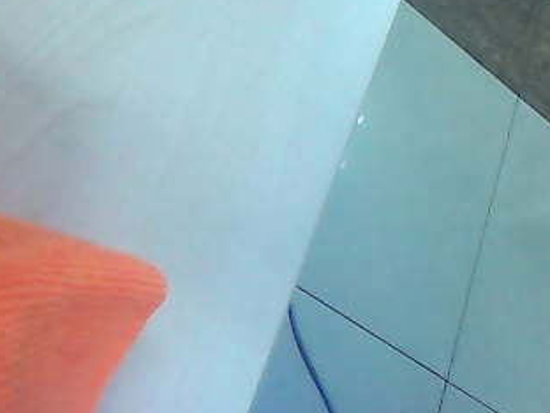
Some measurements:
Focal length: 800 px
**Question:** does point (x=78, y=124) sit further than 10 centimetres away from the lens
Yes or no?
**Answer:** Yes.

**Question:** Quick check: how far is point (x=194, y=390) from point (x=215, y=362)? Measure in centimeters.
**Answer:** 1.3

**Question:** Does point (x=411, y=53) appear deeper in the image than point (x=194, y=390)? Yes or no?
**Answer:** Yes.

**Question:** Point (x=113, y=177) or point (x=455, y=82), farther from camera?
**Answer:** point (x=455, y=82)

**Question:** From the camera's point of view, is point (x=483, y=397) or point (x=215, y=362) farther away?
**Answer:** point (x=483, y=397)

**Question:** Estimate the true distance between point (x=483, y=397) and point (x=455, y=82). Measure in centimeters.
**Answer:** 56.8

**Question:** Estimate the distance that separates point (x=78, y=124) and point (x=113, y=177). Measure in centimeters.
**Answer:** 2.2

